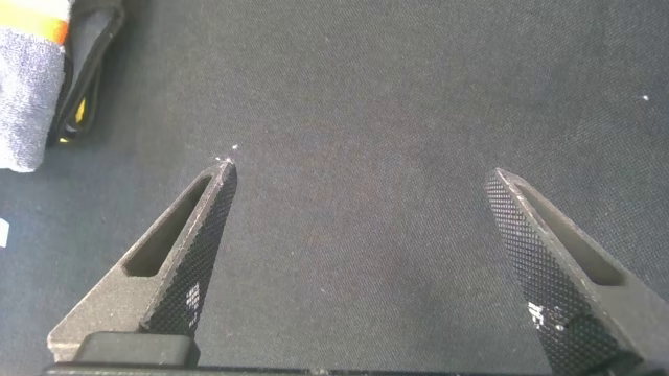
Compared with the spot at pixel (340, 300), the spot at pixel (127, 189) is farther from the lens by 5 cm.
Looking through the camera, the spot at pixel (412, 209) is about 23 cm away.
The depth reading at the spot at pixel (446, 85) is 23 cm.
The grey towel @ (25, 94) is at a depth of 25 cm.
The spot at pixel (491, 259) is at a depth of 22 cm.
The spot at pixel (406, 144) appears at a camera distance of 23 cm.
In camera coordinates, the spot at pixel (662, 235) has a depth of 20 cm.
